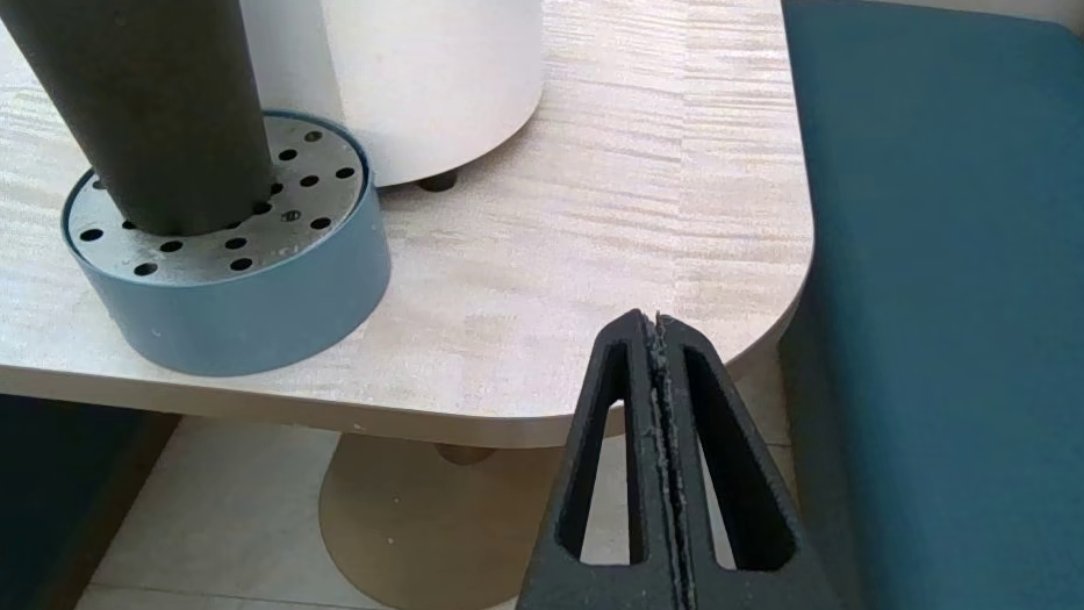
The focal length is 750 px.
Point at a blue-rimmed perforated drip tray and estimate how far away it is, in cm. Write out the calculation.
Location: (300, 287)
Edges: (100, 298), (378, 204)
Span in pixels = √((378 − 100)² + (298 − 204)²) = 293 px
Physical span ≈ 11.1 cm
Depth = focal length × physical span / span in pixels = 750 × 11.1 / 293 = 28.4 cm
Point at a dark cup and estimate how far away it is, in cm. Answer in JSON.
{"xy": [123, 78], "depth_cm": 23.6}
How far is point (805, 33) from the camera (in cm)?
118.1
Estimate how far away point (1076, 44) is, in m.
1.162
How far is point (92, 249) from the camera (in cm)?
28.0
